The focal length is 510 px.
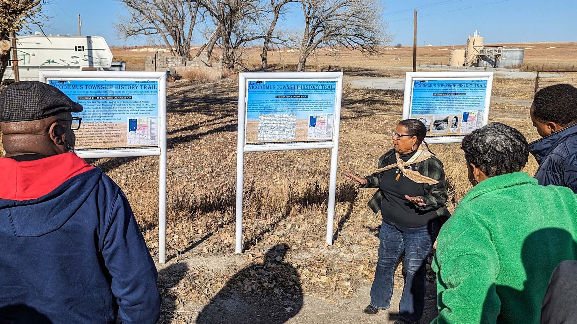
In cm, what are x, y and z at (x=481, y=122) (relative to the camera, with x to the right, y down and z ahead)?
(230, -47, 603)

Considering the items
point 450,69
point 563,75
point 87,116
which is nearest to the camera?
point 87,116

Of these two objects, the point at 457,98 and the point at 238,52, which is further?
the point at 238,52

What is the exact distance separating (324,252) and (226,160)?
5381 mm

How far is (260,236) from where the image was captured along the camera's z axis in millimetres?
5922

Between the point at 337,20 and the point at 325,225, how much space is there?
111 ft

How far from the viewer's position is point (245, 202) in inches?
271

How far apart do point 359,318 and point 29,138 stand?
325 centimetres

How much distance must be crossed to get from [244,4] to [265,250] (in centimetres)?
3552

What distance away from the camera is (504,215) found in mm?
1877

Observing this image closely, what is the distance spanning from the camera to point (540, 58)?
76803 mm

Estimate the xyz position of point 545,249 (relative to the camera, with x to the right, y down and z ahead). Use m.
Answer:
(0.94, 0.32, 1.86)

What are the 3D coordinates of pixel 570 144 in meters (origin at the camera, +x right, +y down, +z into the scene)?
(1.82, -0.11, 3.27)

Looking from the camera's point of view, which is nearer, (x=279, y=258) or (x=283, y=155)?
(x=279, y=258)

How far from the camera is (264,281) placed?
15.8ft

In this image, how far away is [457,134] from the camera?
5848mm

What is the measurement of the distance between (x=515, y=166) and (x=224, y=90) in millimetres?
24612

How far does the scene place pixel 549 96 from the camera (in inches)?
132

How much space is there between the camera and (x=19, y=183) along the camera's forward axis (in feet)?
5.60

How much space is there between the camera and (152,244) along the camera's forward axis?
566 cm

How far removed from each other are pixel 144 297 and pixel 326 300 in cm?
290

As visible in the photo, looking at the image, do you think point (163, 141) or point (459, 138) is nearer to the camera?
point (163, 141)

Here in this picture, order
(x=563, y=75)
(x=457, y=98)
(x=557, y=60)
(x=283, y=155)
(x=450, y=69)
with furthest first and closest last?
(x=557, y=60), (x=450, y=69), (x=563, y=75), (x=283, y=155), (x=457, y=98)
